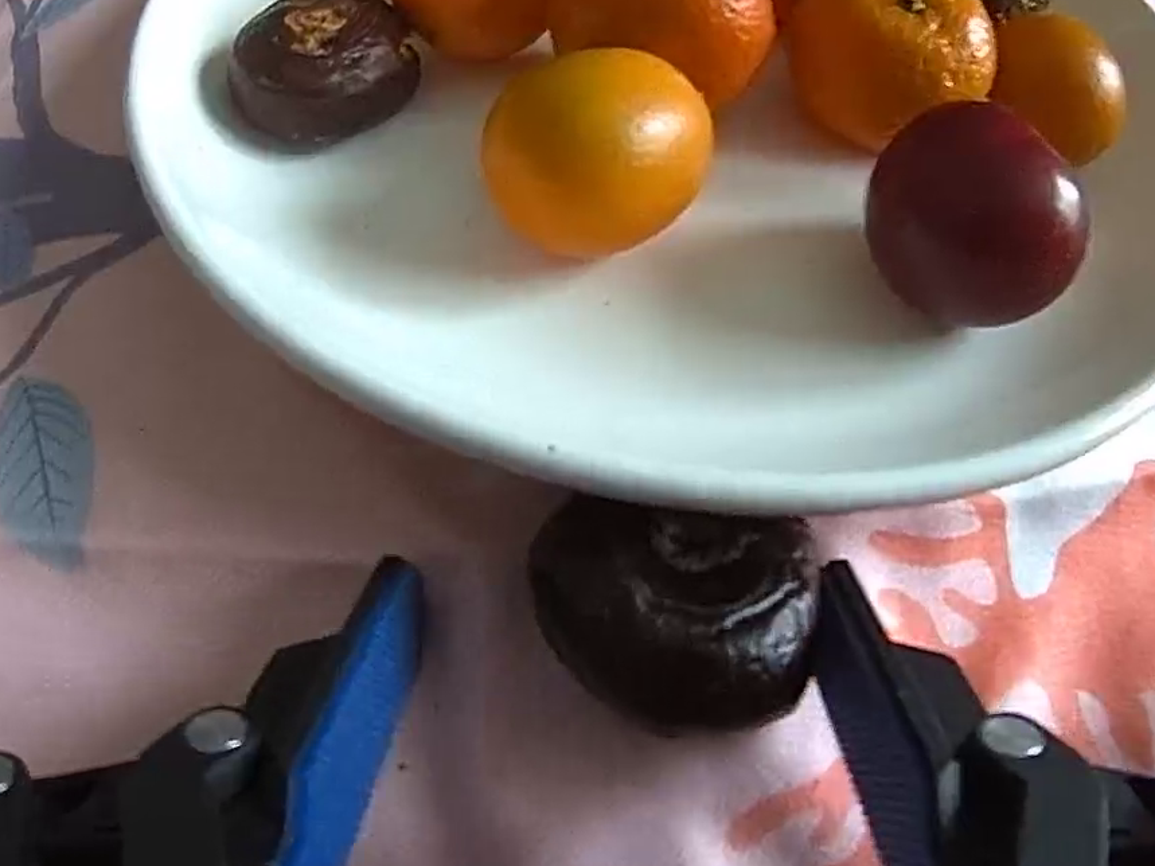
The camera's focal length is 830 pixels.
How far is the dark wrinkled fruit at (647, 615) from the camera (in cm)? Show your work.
Actual size ≈ 3.8 cm
Edge pixels: (533, 603), (810, 634)
Apparent size = √((810 - 533)² + (634 - 603)²) = 279 px
Depth = focal length × actual size / apparent size = 830 × 3.8 / 279 = 11.3 cm
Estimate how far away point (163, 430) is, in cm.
13.6
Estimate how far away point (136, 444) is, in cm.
13.4
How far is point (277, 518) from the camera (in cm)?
12.9
